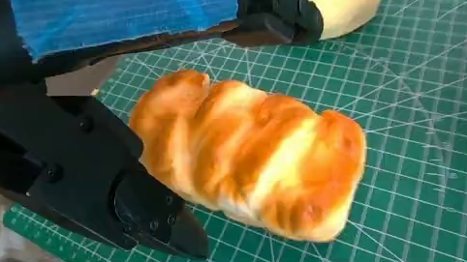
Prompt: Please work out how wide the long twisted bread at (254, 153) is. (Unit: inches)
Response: About 2.2 in.

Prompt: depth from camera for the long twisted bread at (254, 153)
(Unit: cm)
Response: About 15.2 cm.

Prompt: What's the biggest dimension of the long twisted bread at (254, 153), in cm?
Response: About 10.5 cm.

